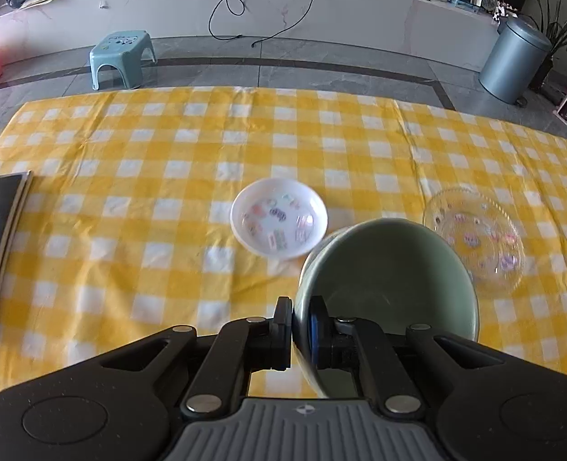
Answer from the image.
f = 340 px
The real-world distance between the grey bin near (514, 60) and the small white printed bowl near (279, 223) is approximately 149 cm.
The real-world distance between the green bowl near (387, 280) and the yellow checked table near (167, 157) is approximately 31 cm.
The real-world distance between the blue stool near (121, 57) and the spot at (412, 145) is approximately 101 cm.
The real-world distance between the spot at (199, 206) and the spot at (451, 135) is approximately 38 cm.
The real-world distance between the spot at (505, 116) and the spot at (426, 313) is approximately 151 cm.
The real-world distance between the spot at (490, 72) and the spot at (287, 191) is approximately 150 cm.
